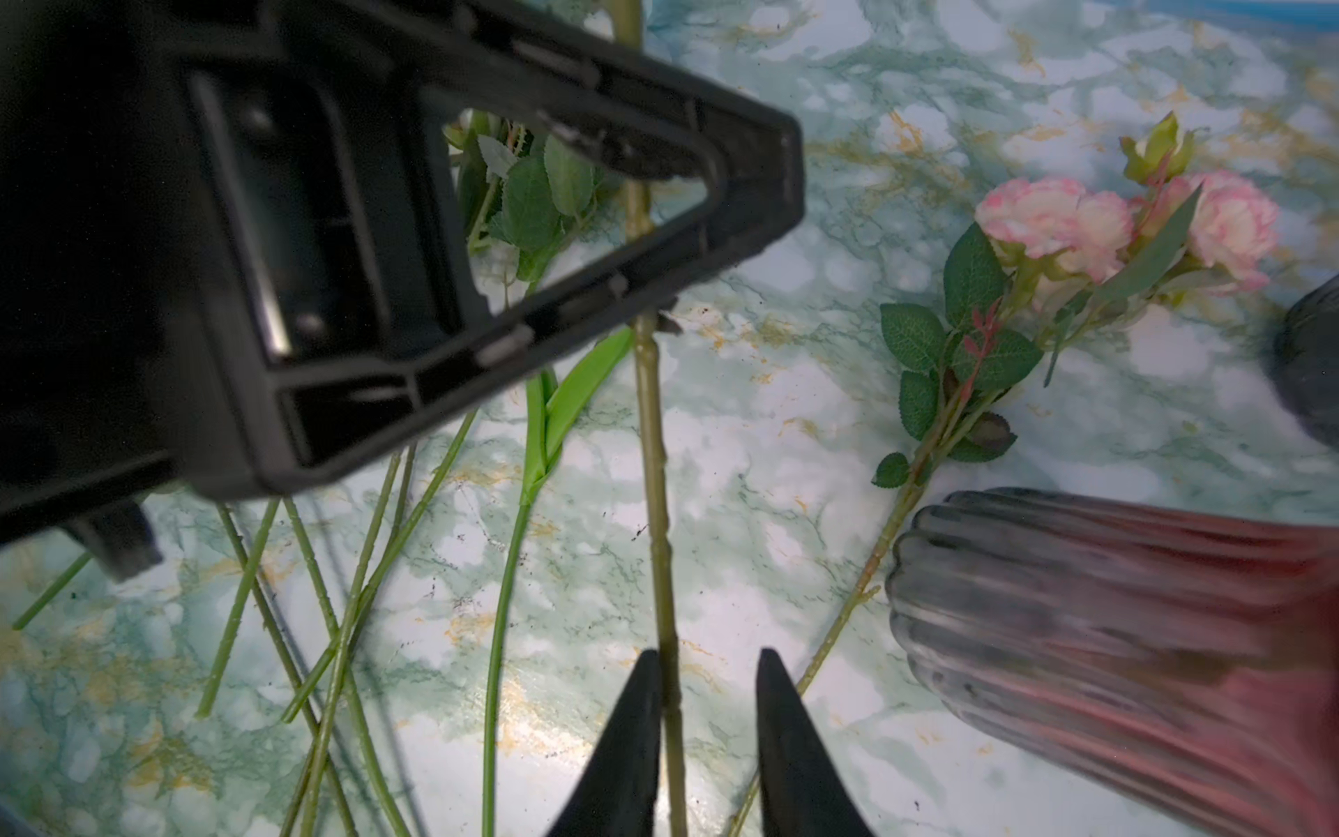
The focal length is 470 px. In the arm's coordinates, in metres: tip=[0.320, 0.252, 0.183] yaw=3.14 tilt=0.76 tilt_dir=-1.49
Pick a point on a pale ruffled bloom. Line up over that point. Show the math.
Pale ruffled bloom: pixel (1048, 216)
Going straight down, the gripper lands at: (698, 676)
Offset right in the picture: about 0.165 m
Offset up in the picture: about 0.175 m
Picture right, in the arm's axes = (cos(yaw), sin(yaw)) = (cos(3.14), sin(3.14)) = (-1.000, 0.002)
Picture up, in the arm's axes = (-sin(yaw), cos(yaw)) = (-0.002, -1.000)
Move = offset right * picture right + offset up * picture up = 0.165 * (-1.000, 0.002) + 0.175 * (-0.002, -1.000) = (-0.165, -0.175) m
Goal = tip + move = (0.320, 0.252) + (-0.165, -0.175) = (0.155, 0.077) m
Length of the move = sqrt((-0.165)^2 + (-0.175)^2) = 0.241 m
Lined up before moving (within 0.02 m)? 0.241 >= 0.02, so no
